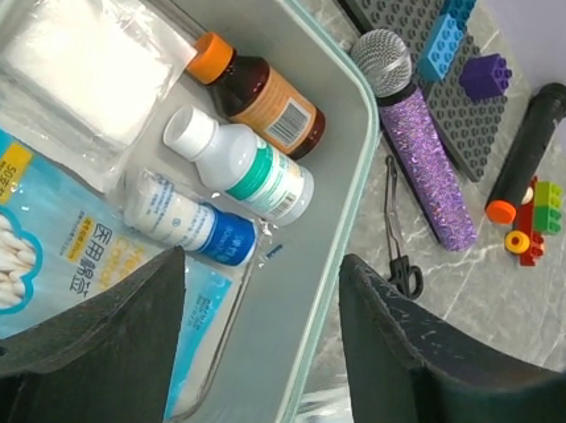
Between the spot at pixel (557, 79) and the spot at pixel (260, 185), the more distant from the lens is the spot at pixel (557, 79).
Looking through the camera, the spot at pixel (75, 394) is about 7.3 centimeters away.
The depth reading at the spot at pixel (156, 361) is 11.7 centimeters.
